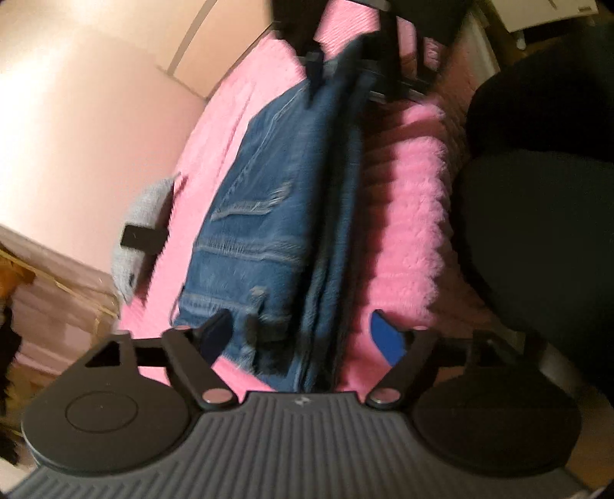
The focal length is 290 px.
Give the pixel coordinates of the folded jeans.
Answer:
[276, 215]

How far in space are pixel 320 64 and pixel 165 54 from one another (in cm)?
165.6

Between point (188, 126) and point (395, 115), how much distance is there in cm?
156.9

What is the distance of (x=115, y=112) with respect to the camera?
1.131 metres

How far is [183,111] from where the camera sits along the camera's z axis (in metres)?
1.402

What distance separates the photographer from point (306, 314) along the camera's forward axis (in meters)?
0.164

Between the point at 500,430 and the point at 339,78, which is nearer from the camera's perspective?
the point at 500,430

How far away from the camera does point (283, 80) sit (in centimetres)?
49.4

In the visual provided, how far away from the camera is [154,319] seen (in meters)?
0.601

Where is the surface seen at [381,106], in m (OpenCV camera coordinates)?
(0.061, -0.122, 0.208)

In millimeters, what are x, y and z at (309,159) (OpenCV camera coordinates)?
(2, -60, 177)

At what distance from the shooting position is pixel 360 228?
18.4 cm

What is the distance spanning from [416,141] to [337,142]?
56mm

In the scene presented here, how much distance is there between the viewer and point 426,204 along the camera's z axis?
6.30 inches

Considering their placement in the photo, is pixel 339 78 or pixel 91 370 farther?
pixel 339 78

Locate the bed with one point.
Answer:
(407,215)

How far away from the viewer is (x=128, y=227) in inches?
29.27

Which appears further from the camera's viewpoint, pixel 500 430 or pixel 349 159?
pixel 349 159

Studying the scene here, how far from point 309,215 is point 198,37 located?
151.8 cm
